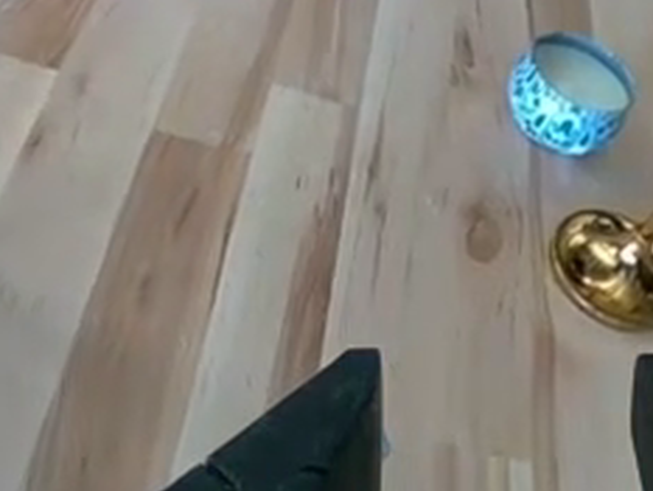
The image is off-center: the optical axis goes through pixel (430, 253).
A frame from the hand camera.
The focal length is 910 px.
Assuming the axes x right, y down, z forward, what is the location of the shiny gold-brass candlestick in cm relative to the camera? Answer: (8.5, 0.4, 41.9)
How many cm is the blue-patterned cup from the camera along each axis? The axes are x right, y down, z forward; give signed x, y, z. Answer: (7.3, -9.1, 46.8)
